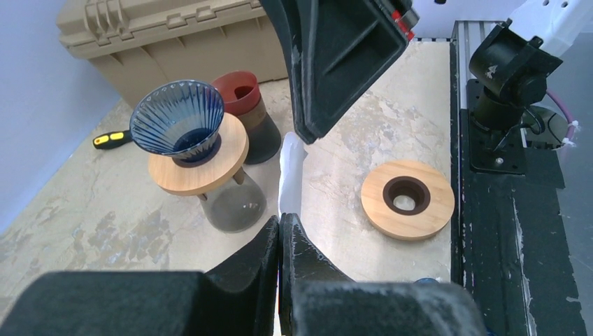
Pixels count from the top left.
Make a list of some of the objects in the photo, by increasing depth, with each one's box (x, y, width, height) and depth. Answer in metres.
1. blue glass coffee dripper: [130, 80, 94, 82]; 0.340 m
2. glass jar: [199, 168, 67, 64]; 0.415 m
3. beige plastic toolbox: [57, 0, 230, 106]; 0.498 m
4. yellow and black screwdriver: [93, 130, 39, 20]; 0.568 m

